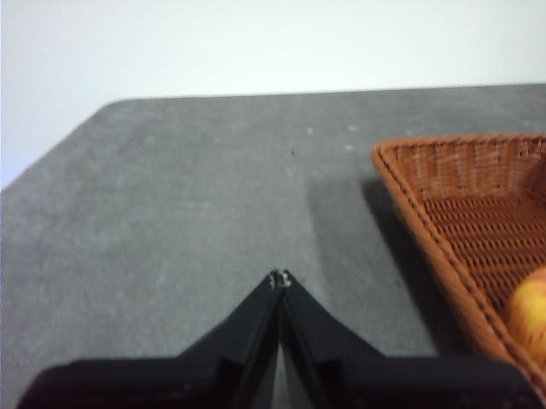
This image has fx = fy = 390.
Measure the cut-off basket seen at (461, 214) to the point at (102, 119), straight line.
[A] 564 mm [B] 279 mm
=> [A]
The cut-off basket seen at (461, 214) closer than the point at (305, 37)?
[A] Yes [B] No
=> [A]
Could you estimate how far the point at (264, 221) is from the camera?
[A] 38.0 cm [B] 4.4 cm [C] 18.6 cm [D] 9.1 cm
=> [A]
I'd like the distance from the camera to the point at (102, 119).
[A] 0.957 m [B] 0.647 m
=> [B]
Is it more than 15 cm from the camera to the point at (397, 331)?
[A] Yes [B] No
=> [A]
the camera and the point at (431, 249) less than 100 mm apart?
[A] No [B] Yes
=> [A]
